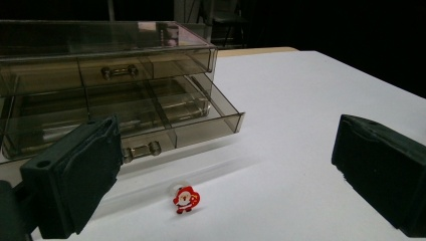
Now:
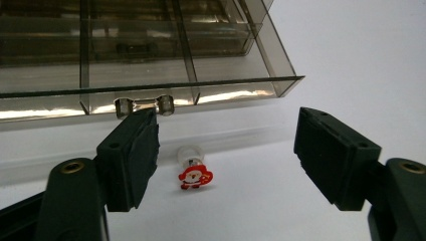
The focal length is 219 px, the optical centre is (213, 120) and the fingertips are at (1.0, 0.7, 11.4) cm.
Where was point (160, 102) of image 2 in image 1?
[150, 147]
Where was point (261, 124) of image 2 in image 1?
[229, 157]
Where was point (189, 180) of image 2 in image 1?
[182, 202]
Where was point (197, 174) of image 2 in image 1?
[187, 195]
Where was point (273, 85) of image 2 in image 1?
[227, 124]
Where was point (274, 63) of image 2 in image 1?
[225, 111]
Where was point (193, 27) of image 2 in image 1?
[164, 100]
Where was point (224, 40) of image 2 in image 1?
[188, 106]
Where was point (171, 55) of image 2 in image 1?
[151, 125]
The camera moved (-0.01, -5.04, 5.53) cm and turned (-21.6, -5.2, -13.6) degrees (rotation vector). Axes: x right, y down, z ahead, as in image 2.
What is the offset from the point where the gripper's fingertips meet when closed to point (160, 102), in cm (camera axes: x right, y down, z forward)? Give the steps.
Same point in image 1: (150, 147)
Lens distortion: small
Corrected for the turn = (150, 147) rotated by (21.6, 5.2, 13.6) degrees = (175, 50)
Disparity in y = 50 - 102 = -52 px
Pixels from centre = 50 - 120 = -70 px
Depth = (focal length * move down - pixels from centre * move ahead) / disparity = (219 * (-5.04) - (-70) * 5.53) / (-52) = (-1103.76 - (-387.1)) / (-52) = -716.66 / (-52) = 13.8 cm
Right of the camera = (x - centre x) * depth / focal length = (160 - 213) * 13.8 / 219 = -3.3 cm
Down from the camera = (y - centre y) * depth / focal length = (102 - 120) * 13.8 / 219 = -1.1 cm
From the fingertips = (right, down, depth) - fingertips = (-3.3, -1.1, 13.8) - (1.0, 0.7, 11.4) = (-4.3, -1.8, 2.4) cm
Between the fingers? no
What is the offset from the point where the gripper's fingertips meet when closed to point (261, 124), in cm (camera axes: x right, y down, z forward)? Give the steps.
Same point in image 1: (229, 157)
Lens distortion: small
Corrected for the turn = (229, 157) rotated by (21.6, 5.2, 13.6) degrees = (250, 79)
Disparity in y = 79 - 124 = -45 px
Pixels from centre = 79 - 120 = -41 px
Depth = (focal length * move down - pixels from centre * move ahead) / disparity = (219 * (-5.04) - (-41) * 5.53) / (-45) = (-1103.76 - (-226.73)) / (-45) = -877.03 / (-45) = 19.5 cm
Right of the camera = (x - centre x) * depth / focal length = (261 - 213) * 19.5 / 219 = 4.3 cm
Down from the camera = (y - centre y) * depth / focal length = (124 - 120) * 19.5 / 219 = 0.4 cm
From the fingertips = (right, down, depth) - fingertips = (4.3, 0.4, 19.5) - (1.0, 0.7, 11.4) = (3.3, -0.3, 8.1) cm
Between the fingers? no
